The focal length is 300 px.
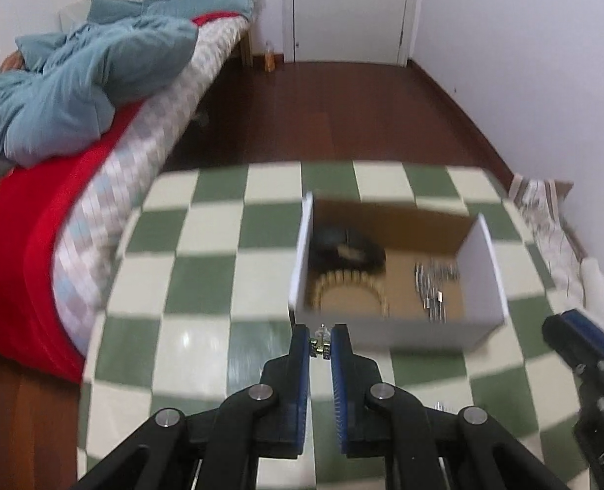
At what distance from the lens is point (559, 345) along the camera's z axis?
0.11 m

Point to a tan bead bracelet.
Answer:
[348, 278]

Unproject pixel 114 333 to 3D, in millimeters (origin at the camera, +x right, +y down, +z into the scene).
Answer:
(-204, 94, 270)

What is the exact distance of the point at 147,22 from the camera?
23.31 inches

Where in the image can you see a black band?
(350, 250)

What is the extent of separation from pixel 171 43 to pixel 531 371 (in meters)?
0.77

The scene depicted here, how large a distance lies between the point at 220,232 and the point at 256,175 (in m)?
0.11

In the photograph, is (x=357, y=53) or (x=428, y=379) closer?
(x=428, y=379)

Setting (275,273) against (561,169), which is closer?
(275,273)

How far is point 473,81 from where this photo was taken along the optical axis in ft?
3.91

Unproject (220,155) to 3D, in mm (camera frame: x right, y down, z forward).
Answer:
(-349, -381, 1206)

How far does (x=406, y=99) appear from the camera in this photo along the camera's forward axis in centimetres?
157.1

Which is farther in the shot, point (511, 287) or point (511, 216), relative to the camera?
point (511, 216)

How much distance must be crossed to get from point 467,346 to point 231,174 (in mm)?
370

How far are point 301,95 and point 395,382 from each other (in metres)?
1.64

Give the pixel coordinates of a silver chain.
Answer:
(434, 286)

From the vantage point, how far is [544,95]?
731mm

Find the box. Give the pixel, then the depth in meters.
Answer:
(394,331), 0.227 meters

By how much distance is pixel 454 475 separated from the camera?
49 millimetres

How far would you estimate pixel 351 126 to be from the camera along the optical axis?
133.9 cm

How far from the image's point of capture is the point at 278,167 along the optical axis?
0.43m
